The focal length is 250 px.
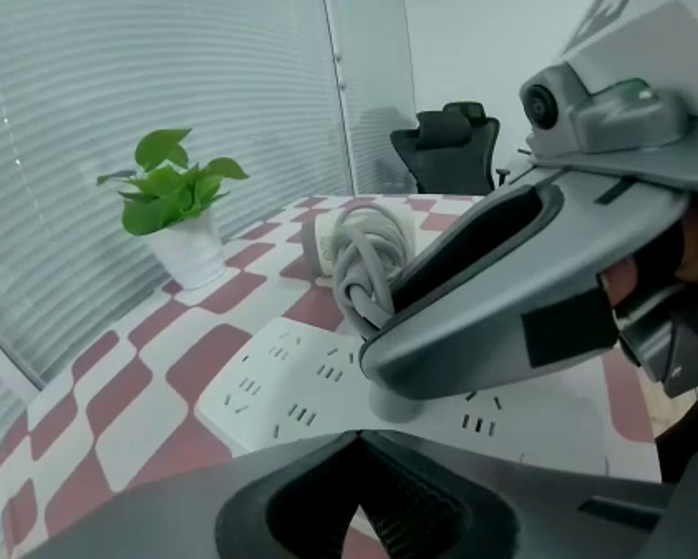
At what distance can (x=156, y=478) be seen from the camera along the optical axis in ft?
0.368

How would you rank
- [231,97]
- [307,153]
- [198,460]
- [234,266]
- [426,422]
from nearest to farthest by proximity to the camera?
[426,422] < [198,460] < [234,266] < [231,97] < [307,153]

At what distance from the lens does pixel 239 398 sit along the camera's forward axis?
13.2 cm

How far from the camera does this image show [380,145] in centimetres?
119.2

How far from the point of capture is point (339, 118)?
864mm

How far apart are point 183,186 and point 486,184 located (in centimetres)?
128.6

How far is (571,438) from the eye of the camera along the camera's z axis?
0.078m

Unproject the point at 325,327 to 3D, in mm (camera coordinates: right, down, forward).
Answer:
(-21, 43, 220)

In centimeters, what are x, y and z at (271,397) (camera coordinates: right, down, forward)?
(-4.5, 6.7, 13.0)

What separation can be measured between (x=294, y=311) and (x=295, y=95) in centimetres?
72.3

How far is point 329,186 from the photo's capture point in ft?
2.968

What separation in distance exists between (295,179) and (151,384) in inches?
27.09

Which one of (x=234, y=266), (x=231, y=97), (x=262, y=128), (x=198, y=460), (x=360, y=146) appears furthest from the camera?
(x=360, y=146)

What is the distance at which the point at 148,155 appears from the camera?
26.1 centimetres

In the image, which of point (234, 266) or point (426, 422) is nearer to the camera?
point (426, 422)

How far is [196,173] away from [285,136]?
46.9 centimetres

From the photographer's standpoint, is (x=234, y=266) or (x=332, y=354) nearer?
(x=332, y=354)

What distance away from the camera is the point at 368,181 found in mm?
1147

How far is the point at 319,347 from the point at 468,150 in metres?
1.394

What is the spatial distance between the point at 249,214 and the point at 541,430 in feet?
2.203

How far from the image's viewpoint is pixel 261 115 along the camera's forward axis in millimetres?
577

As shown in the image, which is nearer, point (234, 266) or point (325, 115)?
point (234, 266)

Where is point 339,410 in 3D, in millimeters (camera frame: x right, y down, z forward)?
(-5, 68, 118)
